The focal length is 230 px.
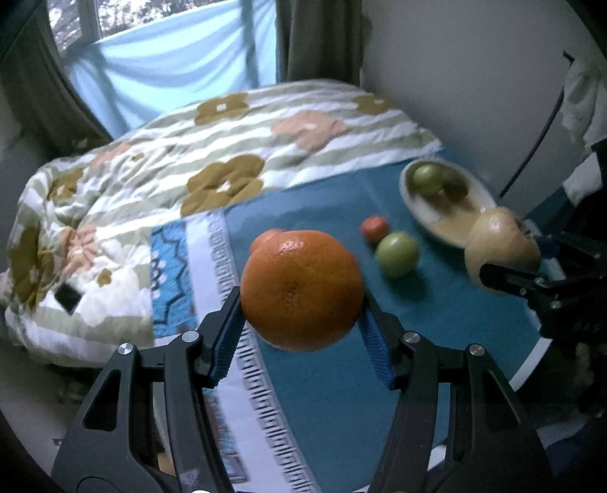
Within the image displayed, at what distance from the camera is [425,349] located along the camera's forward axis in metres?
0.065

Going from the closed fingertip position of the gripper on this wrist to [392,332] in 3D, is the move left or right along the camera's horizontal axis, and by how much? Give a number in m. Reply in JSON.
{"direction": "right", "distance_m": 0.034}

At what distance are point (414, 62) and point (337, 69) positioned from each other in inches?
22.26

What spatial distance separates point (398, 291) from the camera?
0.274 meters

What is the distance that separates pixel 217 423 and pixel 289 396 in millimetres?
89

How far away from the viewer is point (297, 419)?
7.40 inches

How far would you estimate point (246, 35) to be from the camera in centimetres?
101.4

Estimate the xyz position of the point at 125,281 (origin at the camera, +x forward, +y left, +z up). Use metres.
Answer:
(0.469, 0.459, -0.126)

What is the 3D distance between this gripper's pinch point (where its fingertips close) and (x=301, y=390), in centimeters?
15.5

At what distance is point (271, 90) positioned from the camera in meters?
1.018

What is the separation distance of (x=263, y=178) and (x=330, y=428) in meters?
0.611

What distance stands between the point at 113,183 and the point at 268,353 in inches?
35.20

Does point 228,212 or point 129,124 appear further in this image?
point 129,124

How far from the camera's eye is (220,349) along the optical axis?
70 millimetres

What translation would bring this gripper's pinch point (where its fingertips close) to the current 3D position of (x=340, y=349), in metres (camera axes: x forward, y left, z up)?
(0.105, -0.042, -0.095)

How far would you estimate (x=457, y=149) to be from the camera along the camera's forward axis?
87.0 cm

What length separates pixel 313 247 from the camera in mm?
95

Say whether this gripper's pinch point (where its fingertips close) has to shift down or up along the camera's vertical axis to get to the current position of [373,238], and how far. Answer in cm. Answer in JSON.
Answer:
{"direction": "up", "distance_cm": 2.7}

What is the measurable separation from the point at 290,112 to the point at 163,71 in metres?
0.890

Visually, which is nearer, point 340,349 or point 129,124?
point 340,349

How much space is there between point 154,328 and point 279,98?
106.2 centimetres

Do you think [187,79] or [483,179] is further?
[187,79]

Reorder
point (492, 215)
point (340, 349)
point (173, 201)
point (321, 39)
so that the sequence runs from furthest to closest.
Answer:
point (321, 39) → point (173, 201) → point (340, 349) → point (492, 215)

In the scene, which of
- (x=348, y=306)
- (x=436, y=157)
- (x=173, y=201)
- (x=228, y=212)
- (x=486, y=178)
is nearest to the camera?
(x=348, y=306)

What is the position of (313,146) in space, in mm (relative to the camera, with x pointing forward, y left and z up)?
(769, -38, 297)

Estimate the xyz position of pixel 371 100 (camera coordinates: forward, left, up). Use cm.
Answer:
(98.3, -33.8, 65.0)

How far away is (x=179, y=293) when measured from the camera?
271 mm
